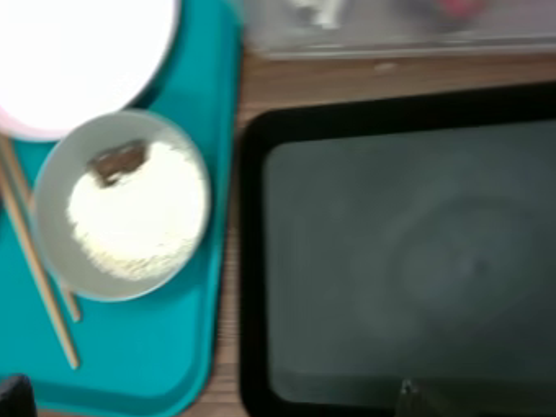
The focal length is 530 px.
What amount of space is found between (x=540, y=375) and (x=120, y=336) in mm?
255

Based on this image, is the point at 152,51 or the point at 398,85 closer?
the point at 398,85

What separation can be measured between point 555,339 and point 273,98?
0.219 metres

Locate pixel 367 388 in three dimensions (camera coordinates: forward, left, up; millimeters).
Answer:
(322, -52, -106)

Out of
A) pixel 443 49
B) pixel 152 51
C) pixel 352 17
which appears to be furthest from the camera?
pixel 152 51

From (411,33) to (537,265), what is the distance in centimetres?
15.6

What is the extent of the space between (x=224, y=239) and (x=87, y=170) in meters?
0.107

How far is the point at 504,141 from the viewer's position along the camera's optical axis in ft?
1.080

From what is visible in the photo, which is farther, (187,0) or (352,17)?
(187,0)

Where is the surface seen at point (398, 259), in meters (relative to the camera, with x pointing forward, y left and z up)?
(0.330, -0.071, -0.030)

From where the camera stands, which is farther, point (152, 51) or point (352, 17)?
point (152, 51)

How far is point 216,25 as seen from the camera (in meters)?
0.378

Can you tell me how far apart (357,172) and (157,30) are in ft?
0.571

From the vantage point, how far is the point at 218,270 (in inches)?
13.29

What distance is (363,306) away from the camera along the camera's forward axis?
0.329 m

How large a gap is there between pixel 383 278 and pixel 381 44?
0.147 m

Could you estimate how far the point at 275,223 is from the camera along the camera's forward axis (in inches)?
13.63

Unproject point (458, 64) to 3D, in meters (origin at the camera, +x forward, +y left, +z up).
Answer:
(0.344, -0.111, 0.089)

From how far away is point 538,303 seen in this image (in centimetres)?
31.3

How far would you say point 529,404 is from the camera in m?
0.305

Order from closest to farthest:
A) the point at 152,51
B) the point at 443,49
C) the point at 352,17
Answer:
the point at 352,17 < the point at 443,49 < the point at 152,51

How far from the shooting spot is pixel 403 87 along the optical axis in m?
0.348

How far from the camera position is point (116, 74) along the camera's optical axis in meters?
0.380
